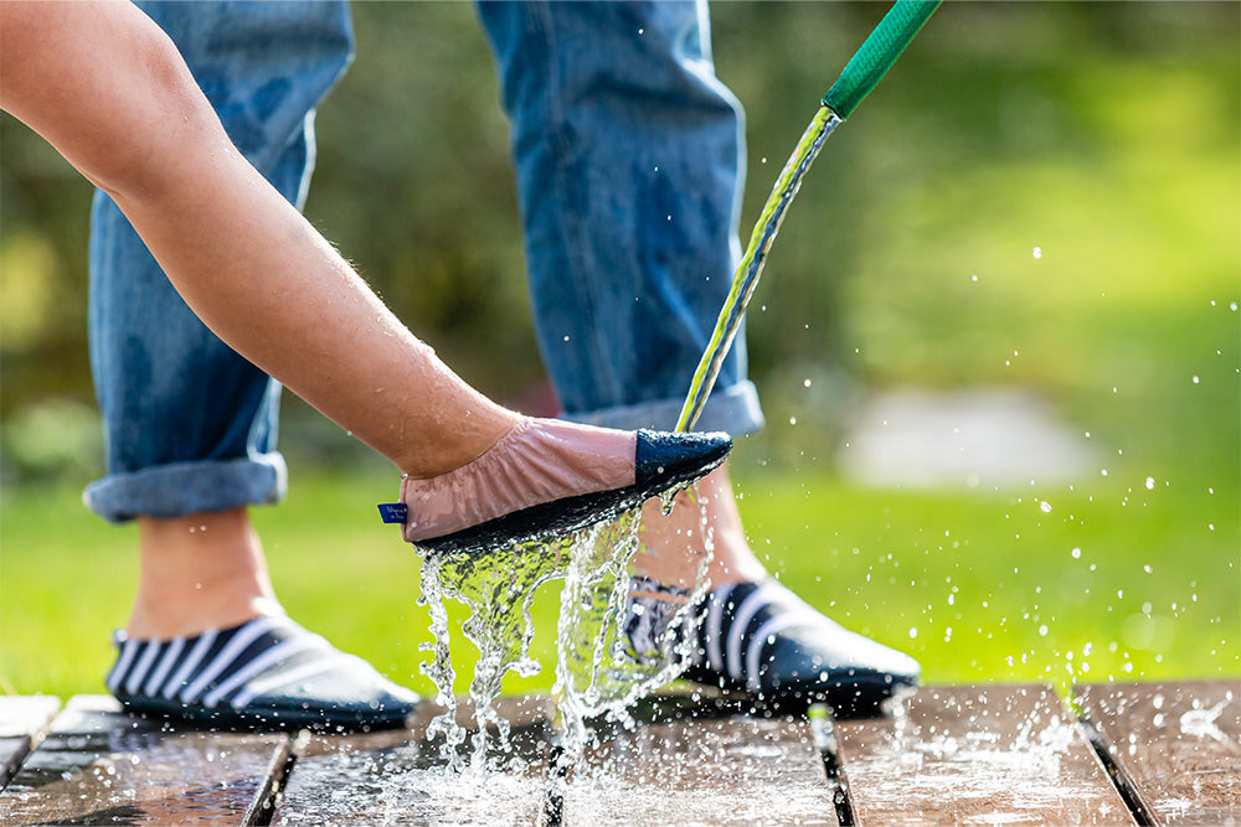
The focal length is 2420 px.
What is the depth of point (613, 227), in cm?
182.6
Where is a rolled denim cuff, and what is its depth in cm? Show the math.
Location: (189, 489)
Endpoints: (85, 501), (288, 476)
Size in the image = √((288 − 85)² + (501 − 476)²) = 205 px
Real size ≈ 15.1 cm
Distance from the camera = focal length × real size ÷ size in the image = 2420 × 15.1 ÷ 205 = 178.3 cm
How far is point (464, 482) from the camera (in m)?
1.488
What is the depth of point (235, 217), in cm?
145.5
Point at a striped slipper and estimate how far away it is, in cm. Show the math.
Location: (256, 680)
Endpoints: (112, 667), (417, 697)
Size in the image = √((417 − 112)² + (697 − 667)²) = 306 px
Real size ≈ 21.8 cm
Distance from the camera = focal length × real size ÷ size in the image = 2420 × 21.8 ÷ 306 = 172.4 cm
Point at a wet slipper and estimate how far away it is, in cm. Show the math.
Location: (549, 484)
Endpoints: (385, 521), (730, 442)
Size in the image = √((730 − 385)² + (521 − 442)²) = 354 px
Real size ≈ 21.7 cm
Distance from the camera = focal length × real size ÷ size in the image = 2420 × 21.7 ÷ 354 = 148.3 cm
